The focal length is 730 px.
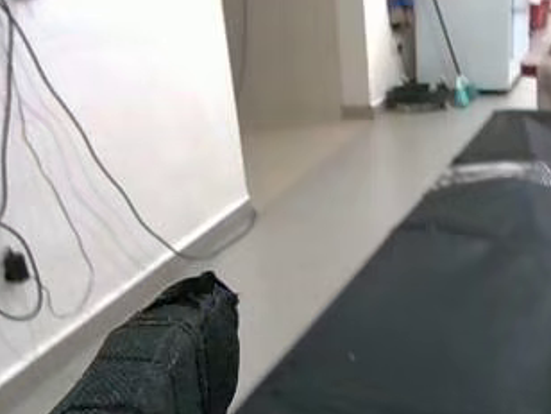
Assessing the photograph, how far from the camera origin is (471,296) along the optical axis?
0.41m

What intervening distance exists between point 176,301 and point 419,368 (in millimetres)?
279

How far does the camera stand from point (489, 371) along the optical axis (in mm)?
344

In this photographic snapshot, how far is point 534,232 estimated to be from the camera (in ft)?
1.58

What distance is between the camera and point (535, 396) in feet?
1.05

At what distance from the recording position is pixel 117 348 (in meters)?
0.08

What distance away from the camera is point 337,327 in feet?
1.32

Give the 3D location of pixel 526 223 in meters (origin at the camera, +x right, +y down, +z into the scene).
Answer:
(0.178, 0.011, 0.497)

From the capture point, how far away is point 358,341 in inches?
15.19

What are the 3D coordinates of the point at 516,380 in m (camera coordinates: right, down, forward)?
(0.115, 0.083, 0.333)

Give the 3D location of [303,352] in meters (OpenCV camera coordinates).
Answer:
(0.015, 0.076, 0.382)

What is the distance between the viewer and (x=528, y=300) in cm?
40.1

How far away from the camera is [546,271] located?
42.7 centimetres
